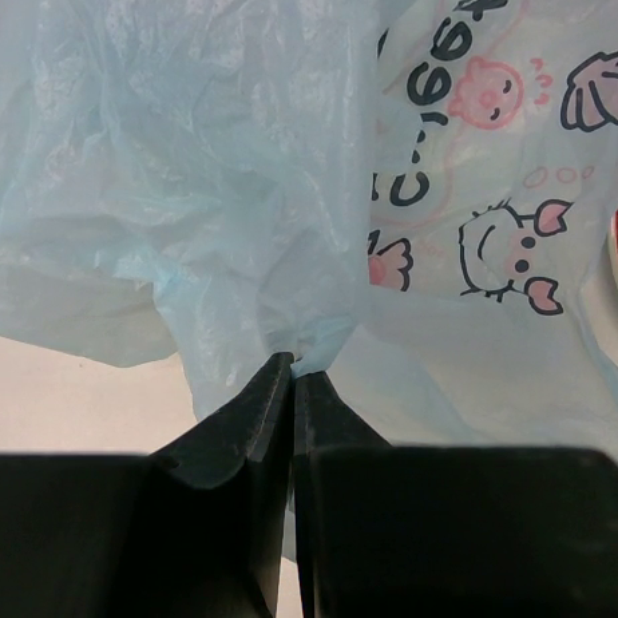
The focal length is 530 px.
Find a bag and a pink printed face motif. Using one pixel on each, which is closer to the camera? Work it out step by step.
Bag: pixel (138, 162), depth ≈ 20.4 cm
Pink printed face motif: pixel (488, 92), depth ≈ 27.8 cm
Compare the depths: 20.4 < 27.8
Closer: bag
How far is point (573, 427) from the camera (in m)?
0.279
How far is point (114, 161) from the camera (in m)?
0.208
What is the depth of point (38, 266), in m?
0.218
